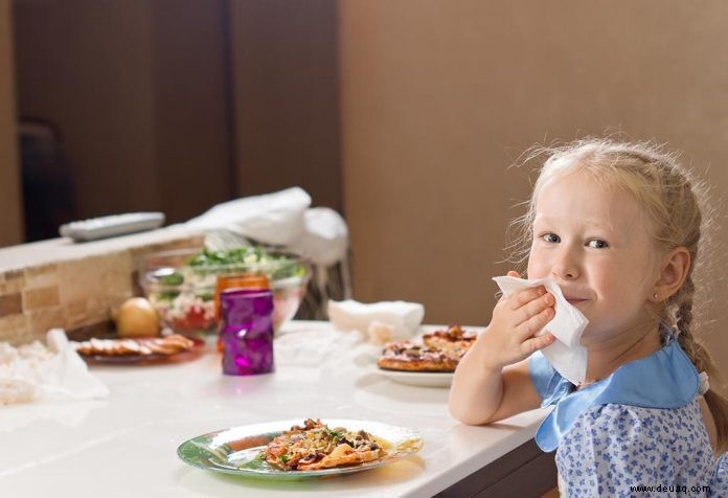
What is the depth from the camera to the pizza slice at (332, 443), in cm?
122.4
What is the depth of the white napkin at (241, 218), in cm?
268.9
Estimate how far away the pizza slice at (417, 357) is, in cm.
164.6
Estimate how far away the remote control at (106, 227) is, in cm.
226.2
